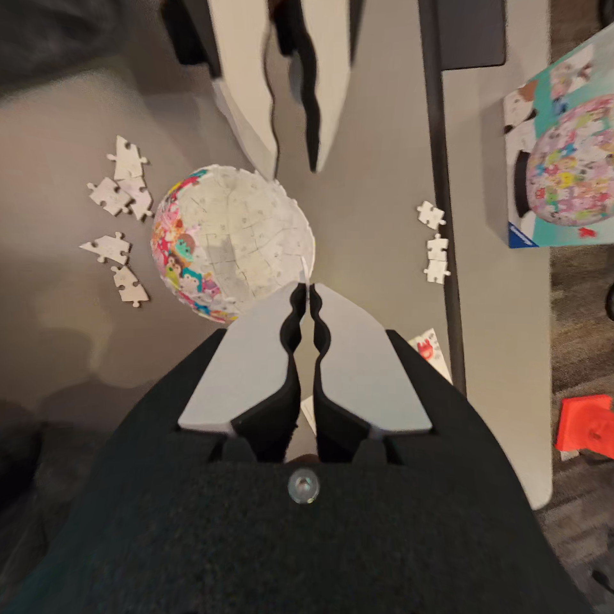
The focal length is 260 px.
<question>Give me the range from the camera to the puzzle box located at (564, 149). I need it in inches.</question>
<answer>11.0</answer>
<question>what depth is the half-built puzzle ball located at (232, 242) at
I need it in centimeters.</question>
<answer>17.3</answer>
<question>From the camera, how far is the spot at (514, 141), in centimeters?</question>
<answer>32.6</answer>
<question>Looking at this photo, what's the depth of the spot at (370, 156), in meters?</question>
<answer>0.304</answer>
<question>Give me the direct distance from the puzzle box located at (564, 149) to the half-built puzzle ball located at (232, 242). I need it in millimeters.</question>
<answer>368</answer>
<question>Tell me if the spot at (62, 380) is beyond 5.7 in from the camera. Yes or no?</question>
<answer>yes</answer>
